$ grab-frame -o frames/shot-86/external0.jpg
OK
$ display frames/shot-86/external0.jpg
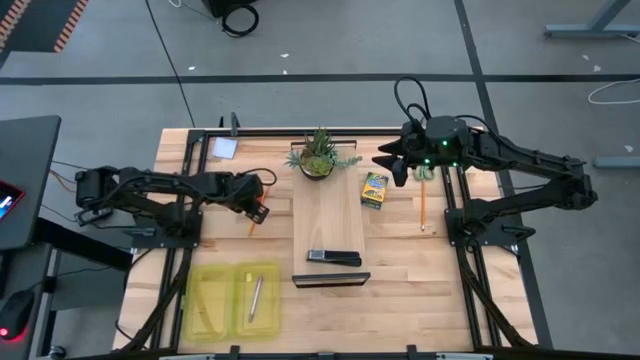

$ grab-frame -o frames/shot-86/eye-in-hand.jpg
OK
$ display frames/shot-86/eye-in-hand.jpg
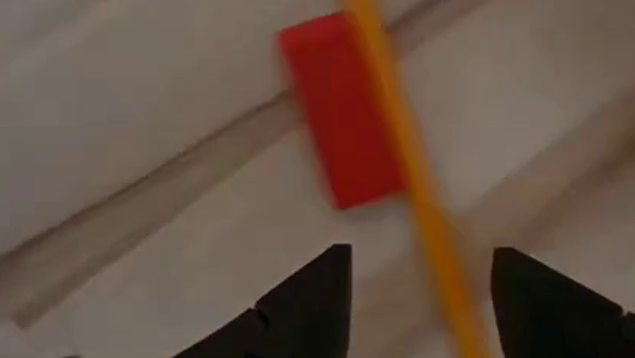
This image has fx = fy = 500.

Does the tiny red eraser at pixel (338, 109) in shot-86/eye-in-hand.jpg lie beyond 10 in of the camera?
no
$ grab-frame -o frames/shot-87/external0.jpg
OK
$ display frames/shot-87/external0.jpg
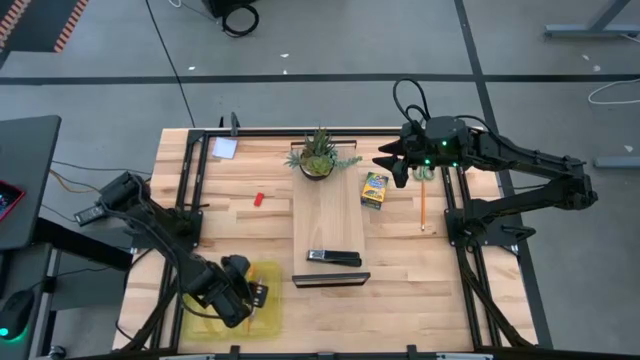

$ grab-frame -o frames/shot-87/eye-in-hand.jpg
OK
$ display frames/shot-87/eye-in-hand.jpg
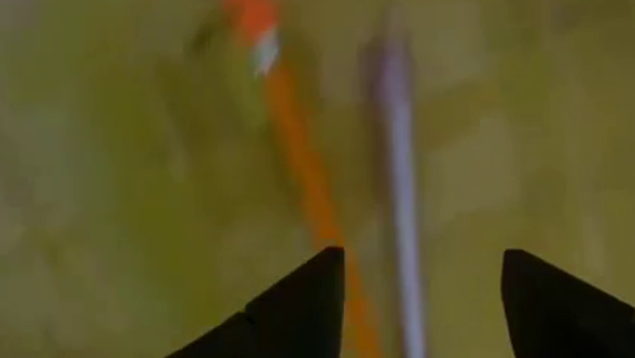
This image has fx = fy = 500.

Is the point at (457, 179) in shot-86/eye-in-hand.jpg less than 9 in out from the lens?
yes
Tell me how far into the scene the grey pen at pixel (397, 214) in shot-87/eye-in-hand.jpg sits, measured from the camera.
6.6 in
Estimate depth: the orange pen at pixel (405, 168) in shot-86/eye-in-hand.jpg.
5.2 in
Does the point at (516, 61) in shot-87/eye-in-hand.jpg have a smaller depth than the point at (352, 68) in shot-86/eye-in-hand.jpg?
no
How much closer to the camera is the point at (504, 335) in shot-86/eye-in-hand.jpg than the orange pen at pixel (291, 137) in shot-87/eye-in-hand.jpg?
2.6 in
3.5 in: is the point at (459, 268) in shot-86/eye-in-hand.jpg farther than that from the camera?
yes
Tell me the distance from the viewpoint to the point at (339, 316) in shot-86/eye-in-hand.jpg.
3.5 in
